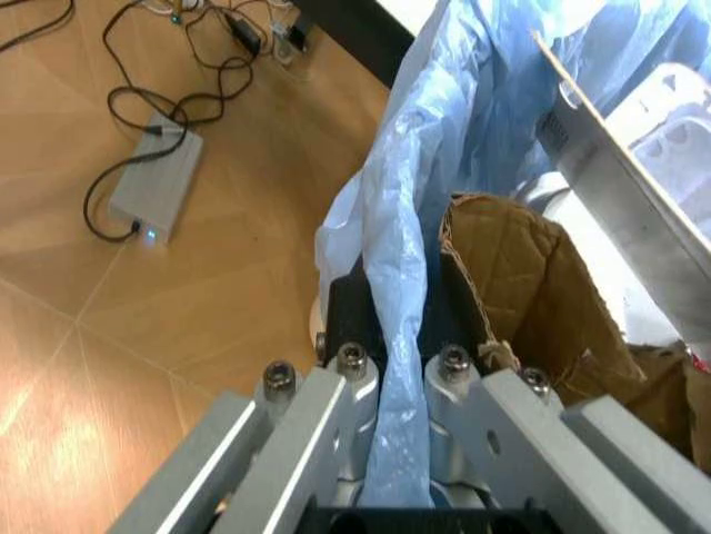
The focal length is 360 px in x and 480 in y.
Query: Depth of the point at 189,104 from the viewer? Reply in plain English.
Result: Along the camera's viewing axis, the point at 189,104 is 107.8 cm out.
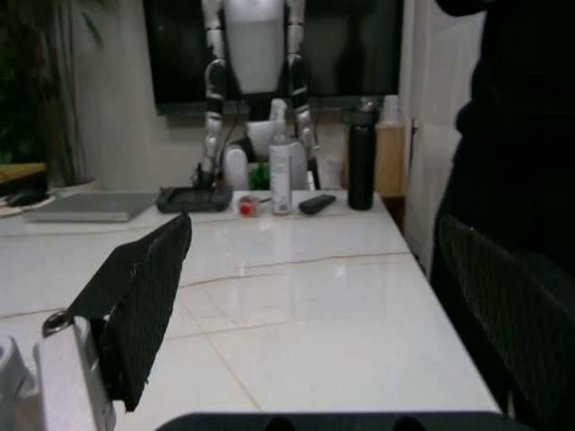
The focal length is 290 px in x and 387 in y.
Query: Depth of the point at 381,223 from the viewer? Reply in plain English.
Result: Along the camera's viewing axis, the point at 381,223 is 70.4 cm out.
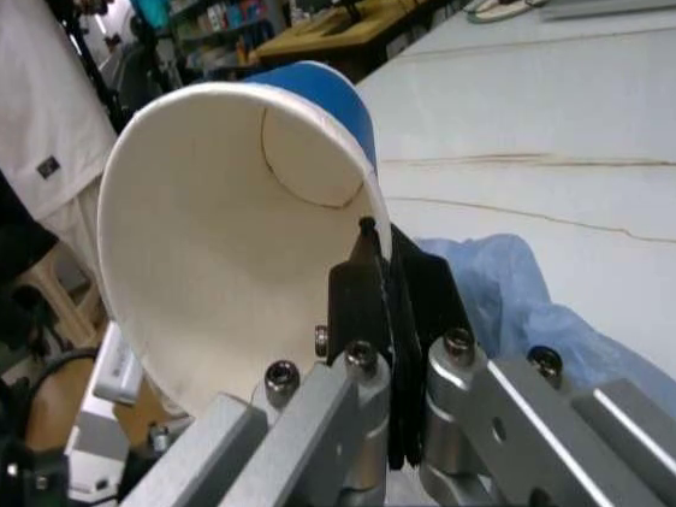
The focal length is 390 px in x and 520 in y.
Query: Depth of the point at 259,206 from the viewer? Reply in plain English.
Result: Along the camera's viewing axis, the point at 259,206 is 18.0 cm out.
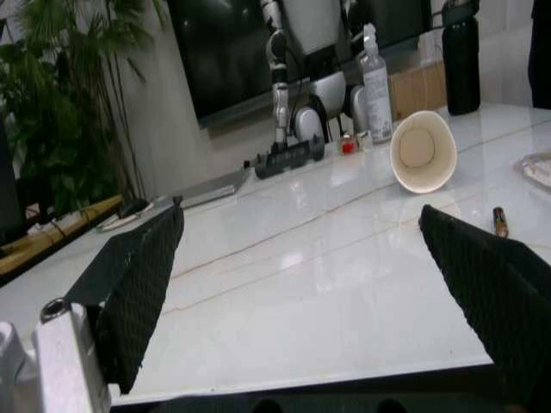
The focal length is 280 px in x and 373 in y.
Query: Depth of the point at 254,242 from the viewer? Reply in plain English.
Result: Along the camera's viewing axis, the point at 254,242 is 47.1 cm out.
